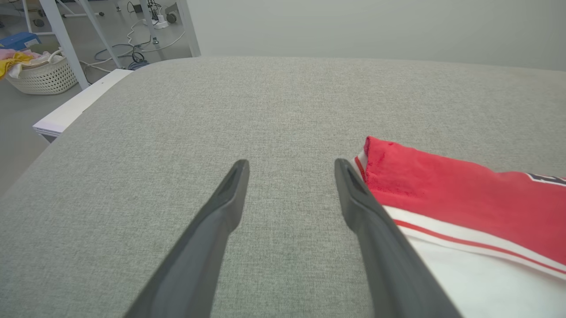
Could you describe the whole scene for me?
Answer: Two dark gripper fingers reach over a grey, fabric-textured surface, with a red and white cloth lying at the right. A plain pale wall or panel stands behind the surface. In the upper left corner there is a light-coloured basket with colourful items in it, along with some metal legs and loose cables on a grey floor.
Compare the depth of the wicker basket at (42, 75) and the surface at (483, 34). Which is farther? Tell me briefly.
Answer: the wicker basket at (42, 75)
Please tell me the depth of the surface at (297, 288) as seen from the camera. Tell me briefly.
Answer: It's 5.6 in away.
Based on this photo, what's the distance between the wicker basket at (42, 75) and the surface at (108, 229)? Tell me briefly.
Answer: About 46.3 in, straight-line.
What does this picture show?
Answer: It shows a robot gripper's two dark fingers above a grey surface with a red and white cloth on the right side.
